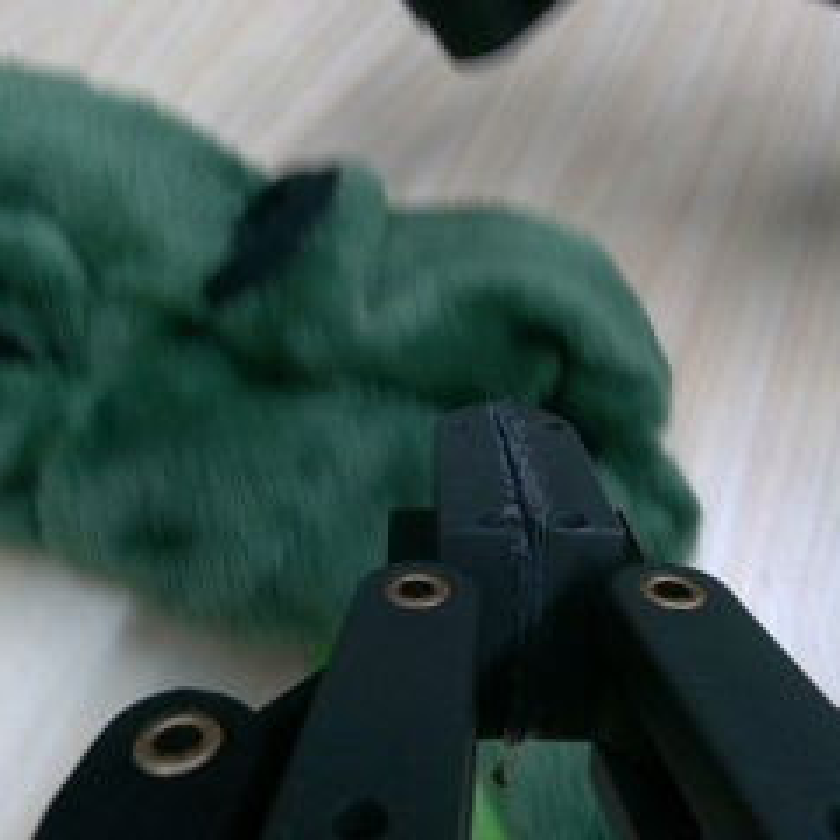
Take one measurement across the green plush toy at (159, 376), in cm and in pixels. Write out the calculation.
Actual span ≈ 9.7 cm
Endpoints: (101, 572), (226, 153)
Apparent span = √((226 - 101)² + (572 - 153)²) = 437 px
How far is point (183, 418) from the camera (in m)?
0.14
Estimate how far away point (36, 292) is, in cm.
14.9
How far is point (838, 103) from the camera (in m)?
0.31
